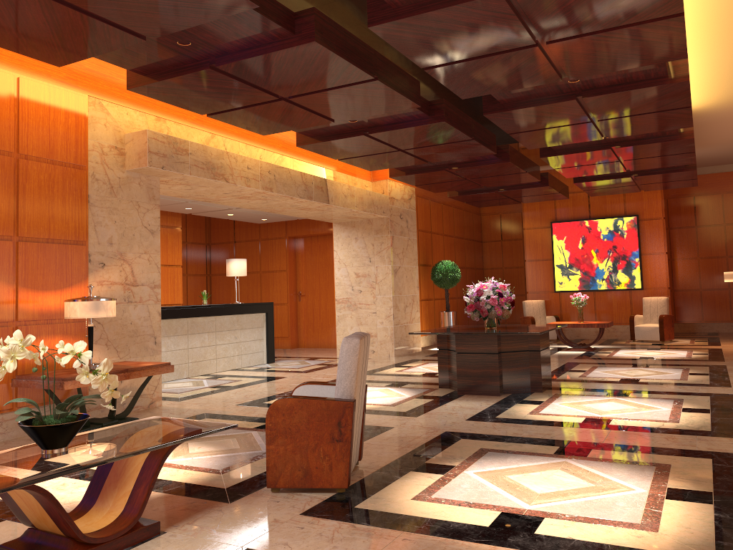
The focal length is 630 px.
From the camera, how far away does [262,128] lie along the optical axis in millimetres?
7701

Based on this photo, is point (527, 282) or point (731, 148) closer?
point (731, 148)

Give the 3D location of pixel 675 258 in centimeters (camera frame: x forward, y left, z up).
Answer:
(1629, -793, -22)

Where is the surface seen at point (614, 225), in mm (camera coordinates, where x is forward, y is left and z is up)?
(14907, -5829, 573)

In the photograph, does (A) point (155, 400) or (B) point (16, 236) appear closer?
(B) point (16, 236)

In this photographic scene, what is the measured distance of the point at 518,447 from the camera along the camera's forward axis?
16.2 ft

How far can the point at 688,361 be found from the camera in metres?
10.1

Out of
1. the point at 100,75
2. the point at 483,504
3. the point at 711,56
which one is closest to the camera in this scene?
the point at 483,504

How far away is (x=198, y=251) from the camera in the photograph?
1607 cm

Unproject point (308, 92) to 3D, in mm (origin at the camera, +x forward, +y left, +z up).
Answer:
(6489, 597, 1604)

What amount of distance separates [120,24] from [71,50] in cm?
72

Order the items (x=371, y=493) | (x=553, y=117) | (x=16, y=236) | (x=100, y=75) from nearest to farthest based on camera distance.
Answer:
(x=371, y=493) → (x=16, y=236) → (x=100, y=75) → (x=553, y=117)

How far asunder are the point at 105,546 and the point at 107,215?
4612 millimetres

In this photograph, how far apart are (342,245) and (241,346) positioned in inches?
119

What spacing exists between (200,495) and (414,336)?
371 inches

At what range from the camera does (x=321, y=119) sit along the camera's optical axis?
739cm

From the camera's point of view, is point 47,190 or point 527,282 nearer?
point 47,190

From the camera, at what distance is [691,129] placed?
8999 mm

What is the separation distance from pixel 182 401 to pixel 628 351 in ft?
27.3

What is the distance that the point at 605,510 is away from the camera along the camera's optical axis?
3487mm

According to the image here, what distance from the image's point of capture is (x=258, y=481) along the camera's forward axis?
168 inches

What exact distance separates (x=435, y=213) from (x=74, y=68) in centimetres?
1011

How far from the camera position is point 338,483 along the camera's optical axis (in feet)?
12.8
